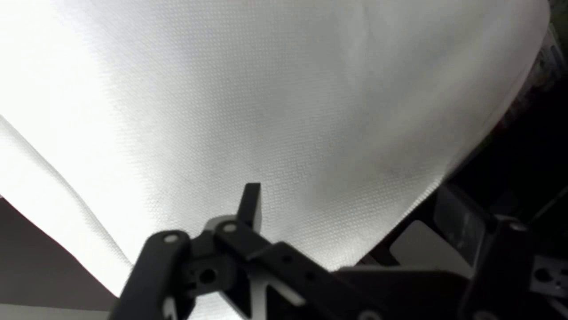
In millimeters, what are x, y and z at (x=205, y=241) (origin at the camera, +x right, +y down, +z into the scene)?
(-28, 28, 114)

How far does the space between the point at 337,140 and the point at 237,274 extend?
4.27 inches

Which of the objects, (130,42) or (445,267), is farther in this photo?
(445,267)

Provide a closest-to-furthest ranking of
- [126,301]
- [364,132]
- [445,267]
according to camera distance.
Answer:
[126,301]
[364,132]
[445,267]

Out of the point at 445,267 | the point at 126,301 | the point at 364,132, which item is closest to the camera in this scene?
the point at 126,301

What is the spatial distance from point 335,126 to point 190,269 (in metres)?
0.12

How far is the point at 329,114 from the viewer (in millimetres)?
200

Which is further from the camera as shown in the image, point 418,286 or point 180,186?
point 180,186

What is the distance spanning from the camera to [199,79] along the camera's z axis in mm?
202

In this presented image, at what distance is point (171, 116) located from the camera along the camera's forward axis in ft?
0.67

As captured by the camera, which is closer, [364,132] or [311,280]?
[311,280]

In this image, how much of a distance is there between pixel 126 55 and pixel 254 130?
0.10 metres

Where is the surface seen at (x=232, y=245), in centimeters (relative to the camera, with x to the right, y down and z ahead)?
(-1.7, 2.7, 10.4)

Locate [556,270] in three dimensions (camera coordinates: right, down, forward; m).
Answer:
(0.092, 0.037, 0.111)

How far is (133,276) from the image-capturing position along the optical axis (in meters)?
0.09

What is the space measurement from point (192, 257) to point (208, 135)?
0.11 meters

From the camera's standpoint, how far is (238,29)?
201 millimetres

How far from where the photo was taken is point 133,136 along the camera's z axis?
0.684ft

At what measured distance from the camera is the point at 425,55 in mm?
198

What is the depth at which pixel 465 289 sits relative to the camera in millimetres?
82

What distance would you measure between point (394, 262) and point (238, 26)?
64.9 centimetres

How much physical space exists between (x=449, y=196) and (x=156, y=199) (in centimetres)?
16.9

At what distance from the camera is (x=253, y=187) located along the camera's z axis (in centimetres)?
14.8
